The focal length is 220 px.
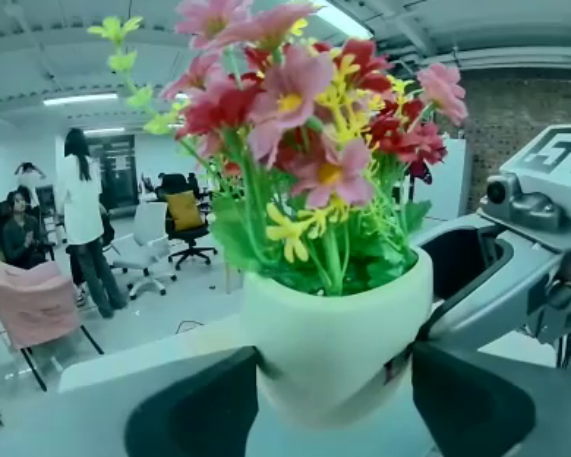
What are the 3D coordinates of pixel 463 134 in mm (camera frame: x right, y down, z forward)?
(1911, -1104, 1874)

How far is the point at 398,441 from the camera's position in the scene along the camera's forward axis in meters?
0.183

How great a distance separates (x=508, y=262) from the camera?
8.6 cm

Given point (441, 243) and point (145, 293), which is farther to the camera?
point (145, 293)

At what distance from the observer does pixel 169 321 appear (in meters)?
1.717

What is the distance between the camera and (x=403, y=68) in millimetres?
2422

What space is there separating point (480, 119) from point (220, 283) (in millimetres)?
3610

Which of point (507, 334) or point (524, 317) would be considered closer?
point (524, 317)

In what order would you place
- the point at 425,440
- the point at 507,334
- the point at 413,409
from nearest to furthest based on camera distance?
the point at 425,440 → the point at 413,409 → the point at 507,334

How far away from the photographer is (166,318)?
175.8 cm

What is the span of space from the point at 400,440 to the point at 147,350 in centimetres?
47.0

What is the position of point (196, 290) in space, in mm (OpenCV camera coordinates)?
(-922, 623, 2224)

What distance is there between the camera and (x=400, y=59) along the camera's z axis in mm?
2190

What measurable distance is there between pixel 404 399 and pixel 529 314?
26.9 centimetres

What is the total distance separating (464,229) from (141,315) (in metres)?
2.292

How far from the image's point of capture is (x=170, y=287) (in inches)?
89.71

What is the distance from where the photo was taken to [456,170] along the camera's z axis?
1.808 m

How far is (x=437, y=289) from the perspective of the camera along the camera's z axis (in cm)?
16.1

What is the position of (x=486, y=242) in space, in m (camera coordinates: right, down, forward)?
(0.157, 0.009, 0.131)

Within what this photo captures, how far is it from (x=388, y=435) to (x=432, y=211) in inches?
96.29

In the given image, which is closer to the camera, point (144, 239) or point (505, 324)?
point (505, 324)

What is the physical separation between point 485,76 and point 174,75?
4818mm

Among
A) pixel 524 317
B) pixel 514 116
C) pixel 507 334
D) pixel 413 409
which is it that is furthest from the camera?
pixel 514 116
